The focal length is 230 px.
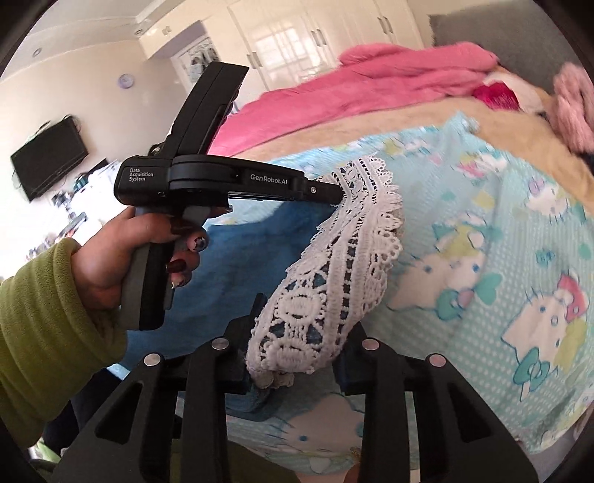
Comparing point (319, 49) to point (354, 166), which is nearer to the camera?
point (354, 166)

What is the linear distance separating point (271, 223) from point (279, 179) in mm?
150

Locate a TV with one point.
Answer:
(48, 164)

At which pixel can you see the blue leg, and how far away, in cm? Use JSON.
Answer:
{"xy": [238, 260], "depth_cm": 25.5}

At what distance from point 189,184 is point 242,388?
0.336 ft

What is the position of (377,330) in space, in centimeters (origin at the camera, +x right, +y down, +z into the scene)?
(5.7, 6.0, 14.3)

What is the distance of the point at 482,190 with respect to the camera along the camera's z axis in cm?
19.8

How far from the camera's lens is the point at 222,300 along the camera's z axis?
21.4 cm

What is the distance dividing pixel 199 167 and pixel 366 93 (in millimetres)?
852

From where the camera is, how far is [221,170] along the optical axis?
11.5 centimetres

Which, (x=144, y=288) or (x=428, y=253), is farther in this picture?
(x=428, y=253)

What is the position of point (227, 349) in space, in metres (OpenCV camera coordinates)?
(-0.025, 0.039, 0.075)

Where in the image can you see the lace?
(334, 282)

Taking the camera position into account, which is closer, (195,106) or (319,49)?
(195,106)

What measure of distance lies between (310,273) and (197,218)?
0.104m

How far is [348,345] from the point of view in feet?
0.264

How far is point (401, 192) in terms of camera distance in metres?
0.258

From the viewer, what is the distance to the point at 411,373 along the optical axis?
65 mm

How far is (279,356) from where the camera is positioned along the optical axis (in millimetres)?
72

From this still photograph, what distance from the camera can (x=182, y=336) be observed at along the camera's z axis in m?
0.195
